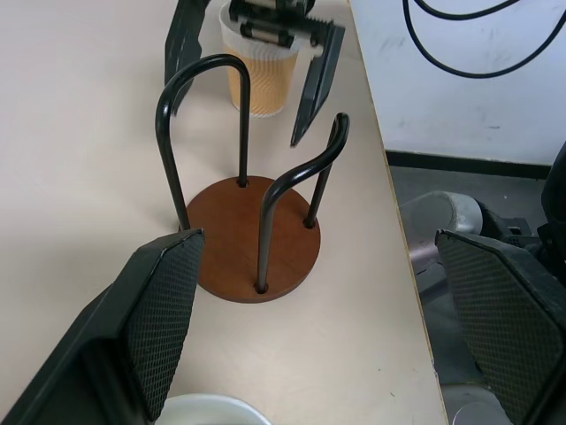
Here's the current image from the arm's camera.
Find the real distance, not the image one, between point [147, 334] and point [387, 182].
280 millimetres or so.
Is it point [300, 235] or point [486, 320] that's closer to the camera?
Looks like point [486, 320].
Going by depth from the camera, is point [147, 334] the nearer one relative to point [387, 182]?
yes
How far is point [426, 232] from where the picture was taken?
It's roughly 426 millimetres from the lens.
Roughly how far is point [346, 347] from point [300, 235] in the actual scene?
It's about 86 millimetres.
Next, the distance between point [426, 232] and point [486, 320].
Estimated: 371 millimetres.
Is the gap between the camera and point [346, 347] smaller than 300 millimetres?
yes
